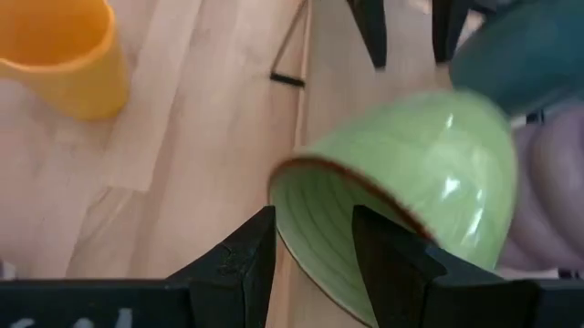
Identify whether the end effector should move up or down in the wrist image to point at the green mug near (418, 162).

up

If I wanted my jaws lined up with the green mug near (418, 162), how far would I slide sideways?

right by 0.033 meters

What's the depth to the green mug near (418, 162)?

0.101 meters

